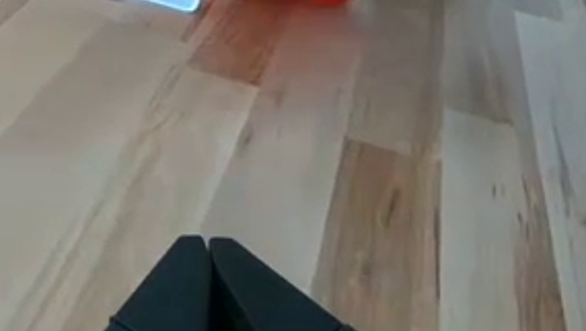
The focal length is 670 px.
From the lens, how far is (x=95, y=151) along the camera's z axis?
0.837 ft

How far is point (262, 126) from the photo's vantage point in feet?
0.970

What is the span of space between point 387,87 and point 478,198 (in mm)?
78

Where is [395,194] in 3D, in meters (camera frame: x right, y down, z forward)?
(0.039, 0.012, 0.282)

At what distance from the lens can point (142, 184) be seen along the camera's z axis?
0.249 metres

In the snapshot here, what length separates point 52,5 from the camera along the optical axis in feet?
1.084

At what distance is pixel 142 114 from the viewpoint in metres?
0.281

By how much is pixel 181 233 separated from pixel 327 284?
0.053 m

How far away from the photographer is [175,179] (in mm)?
255

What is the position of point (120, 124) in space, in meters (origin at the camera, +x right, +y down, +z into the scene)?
(-0.072, -0.017, 0.271)

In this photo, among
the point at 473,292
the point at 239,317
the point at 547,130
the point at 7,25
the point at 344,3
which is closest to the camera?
the point at 239,317

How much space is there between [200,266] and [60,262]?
13.5cm

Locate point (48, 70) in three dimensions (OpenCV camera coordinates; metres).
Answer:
(-0.110, -0.043, 0.287)

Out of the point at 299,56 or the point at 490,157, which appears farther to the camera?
the point at 299,56

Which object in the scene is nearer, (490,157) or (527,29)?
(490,157)

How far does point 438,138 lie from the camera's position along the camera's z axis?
0.322m

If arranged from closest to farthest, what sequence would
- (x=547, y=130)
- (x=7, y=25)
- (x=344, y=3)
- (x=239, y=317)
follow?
(x=239, y=317) < (x=7, y=25) < (x=547, y=130) < (x=344, y=3)

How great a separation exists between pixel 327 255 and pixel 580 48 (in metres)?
0.262

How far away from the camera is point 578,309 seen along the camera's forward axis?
259 mm

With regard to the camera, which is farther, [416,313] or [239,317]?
[416,313]

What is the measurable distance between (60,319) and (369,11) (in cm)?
27.8

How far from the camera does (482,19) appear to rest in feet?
1.425

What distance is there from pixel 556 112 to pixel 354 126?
11.5 centimetres
